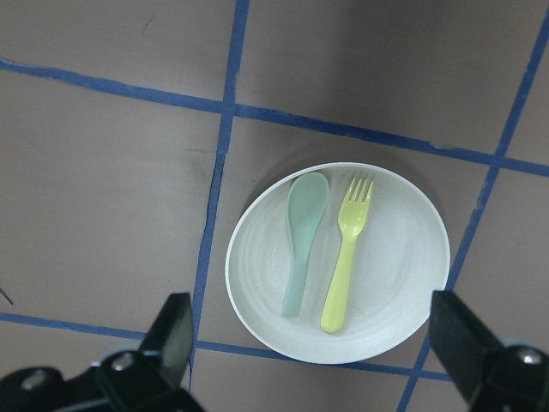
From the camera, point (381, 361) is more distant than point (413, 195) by 3.0 inches.
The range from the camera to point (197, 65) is 12.5 inches.
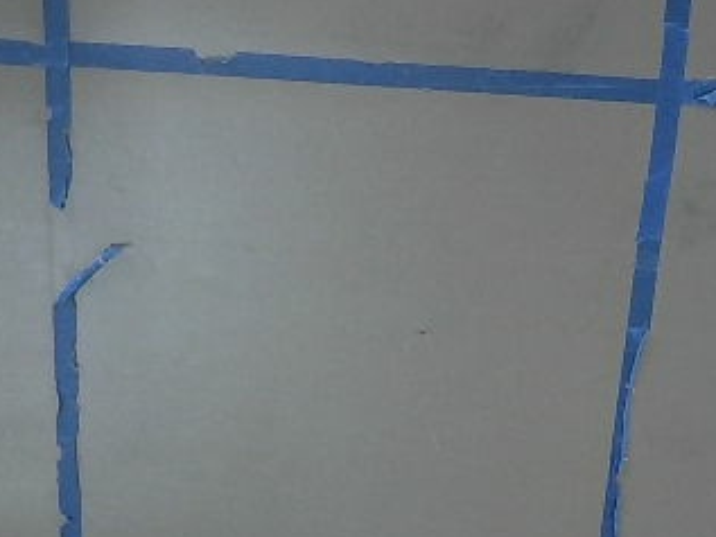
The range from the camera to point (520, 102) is 16.3 inches.
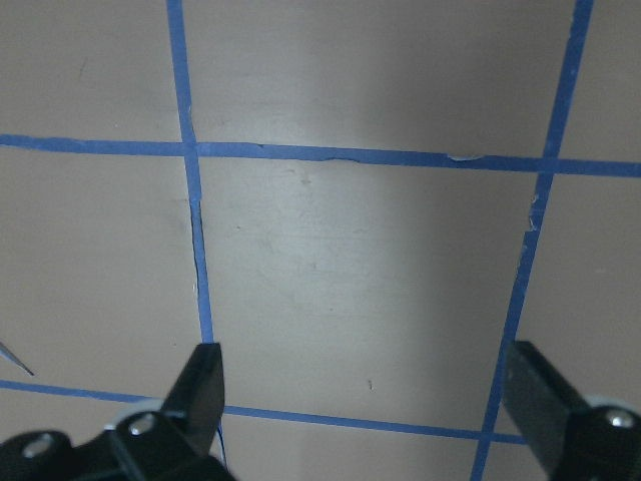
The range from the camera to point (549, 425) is 4.4 inches.
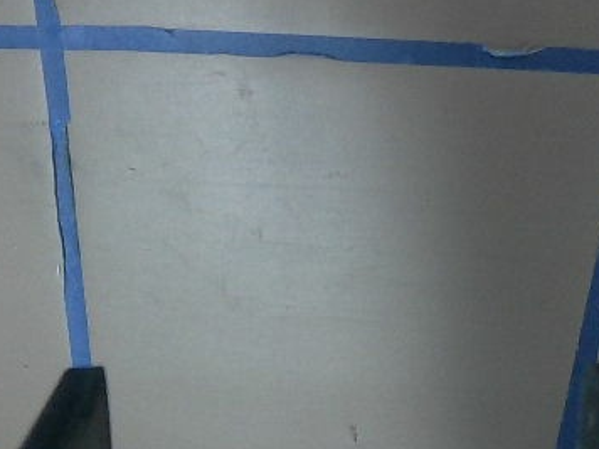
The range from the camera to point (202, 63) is 12.5 inches.
